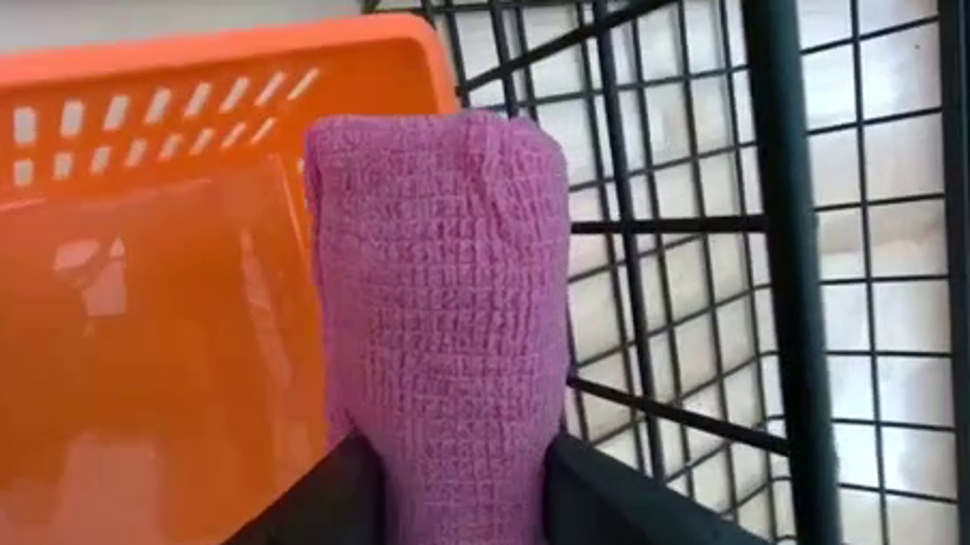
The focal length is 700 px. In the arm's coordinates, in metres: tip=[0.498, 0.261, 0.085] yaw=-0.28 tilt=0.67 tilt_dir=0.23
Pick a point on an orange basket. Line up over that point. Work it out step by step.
Orange basket: pixel (11, 327)
Going straight down, the gripper lands at: (255, 400)
Offset right in the image ≈ -0.054 m
Offset up in the image ≈ 0.020 m
Image right, in the arm's axes = (cos(yaw), sin(yaw)) = (cos(-0.28), sin(-0.28)) = (0.961, -0.276)
Image up, in the arm's axes = (-sin(yaw), cos(yaw)) = (0.276, 0.961)
Move = offset right * image right + offset up * image up = -0.054 * (0.961, -0.276) + 0.020 * (0.276, 0.961) = (-0.046, 0.034) m
Target = tip + move = (0.498, 0.261) + (-0.046, 0.034) = (0.452, 0.295) m
Distance to move = sqrt((-0.046)^2 + 0.034^2) = 0.057 m
Lined up before moving (within 0.02 m)? 0.057 >= 0.02, so no
